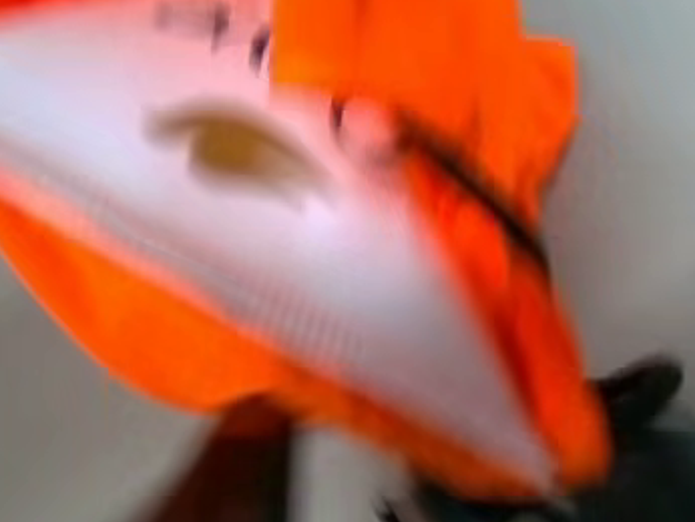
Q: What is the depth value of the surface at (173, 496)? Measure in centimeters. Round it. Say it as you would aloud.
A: seven centimetres
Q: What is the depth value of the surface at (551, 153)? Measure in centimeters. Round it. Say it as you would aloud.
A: seventeen centimetres
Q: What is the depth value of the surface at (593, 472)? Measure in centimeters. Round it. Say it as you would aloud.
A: seven centimetres
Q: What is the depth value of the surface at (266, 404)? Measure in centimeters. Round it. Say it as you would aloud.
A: seven centimetres
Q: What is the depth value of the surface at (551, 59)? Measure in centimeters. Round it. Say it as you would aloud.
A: nineteen centimetres
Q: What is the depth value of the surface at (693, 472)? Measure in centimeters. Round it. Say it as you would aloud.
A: seven centimetres
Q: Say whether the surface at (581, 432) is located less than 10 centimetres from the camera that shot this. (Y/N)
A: Y
